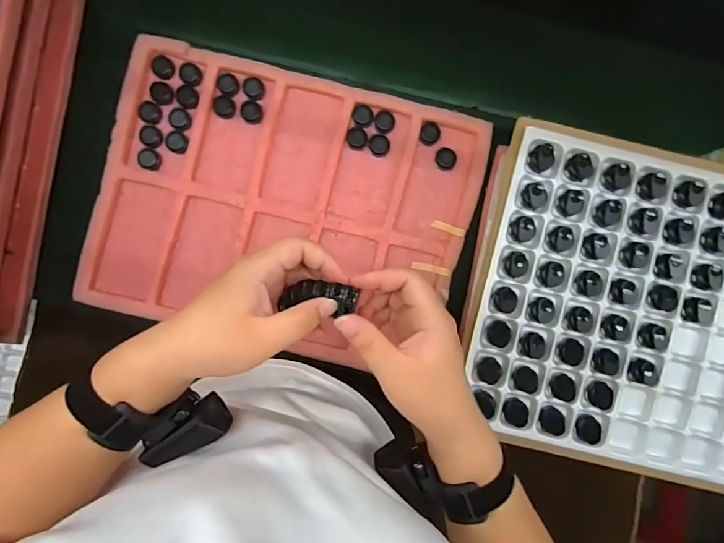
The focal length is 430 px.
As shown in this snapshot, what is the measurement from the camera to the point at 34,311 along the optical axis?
2.884 feet

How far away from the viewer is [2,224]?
1.768ft

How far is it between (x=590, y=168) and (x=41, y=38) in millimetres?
679

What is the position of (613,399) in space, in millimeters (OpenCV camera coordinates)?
(296, 151, 509)

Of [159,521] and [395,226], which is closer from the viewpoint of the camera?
[159,521]

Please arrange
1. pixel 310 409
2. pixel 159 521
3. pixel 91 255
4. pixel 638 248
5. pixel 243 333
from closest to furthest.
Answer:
pixel 159 521, pixel 243 333, pixel 310 409, pixel 638 248, pixel 91 255

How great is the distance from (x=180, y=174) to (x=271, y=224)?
0.141m

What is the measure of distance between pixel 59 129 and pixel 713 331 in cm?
88.8

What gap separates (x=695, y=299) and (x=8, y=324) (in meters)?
0.879

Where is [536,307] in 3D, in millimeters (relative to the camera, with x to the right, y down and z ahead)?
(204, 42, 506)

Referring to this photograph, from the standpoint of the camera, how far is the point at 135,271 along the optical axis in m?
0.605

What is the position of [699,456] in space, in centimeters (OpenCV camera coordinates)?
(40.6, 22.3, 52.1)

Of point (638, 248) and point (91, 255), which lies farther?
point (91, 255)

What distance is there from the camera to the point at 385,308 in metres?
0.342

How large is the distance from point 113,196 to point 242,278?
43.4 cm

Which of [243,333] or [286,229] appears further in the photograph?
[286,229]

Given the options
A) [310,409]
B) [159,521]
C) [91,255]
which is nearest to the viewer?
[159,521]

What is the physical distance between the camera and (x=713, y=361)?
526mm

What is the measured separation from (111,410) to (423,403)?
0.204m

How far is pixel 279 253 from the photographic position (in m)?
0.282

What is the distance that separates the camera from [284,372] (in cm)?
43.5

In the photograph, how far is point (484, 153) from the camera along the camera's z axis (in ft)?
1.965

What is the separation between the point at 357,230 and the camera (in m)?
0.602
